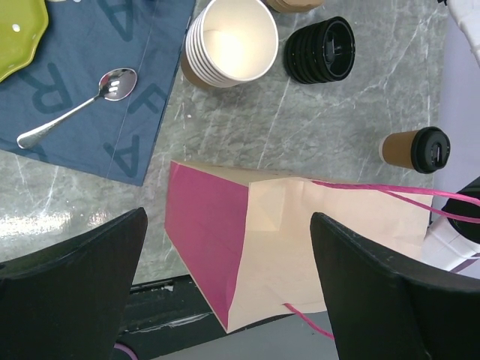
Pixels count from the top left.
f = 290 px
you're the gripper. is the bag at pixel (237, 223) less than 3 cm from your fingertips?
No

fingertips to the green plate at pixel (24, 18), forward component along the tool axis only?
Roughly 28.2 cm

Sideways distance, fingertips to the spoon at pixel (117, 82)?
Left: 15.9 cm

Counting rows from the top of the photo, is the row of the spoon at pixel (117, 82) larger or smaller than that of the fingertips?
Smaller

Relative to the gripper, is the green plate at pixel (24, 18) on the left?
Yes

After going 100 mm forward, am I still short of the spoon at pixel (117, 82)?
Yes

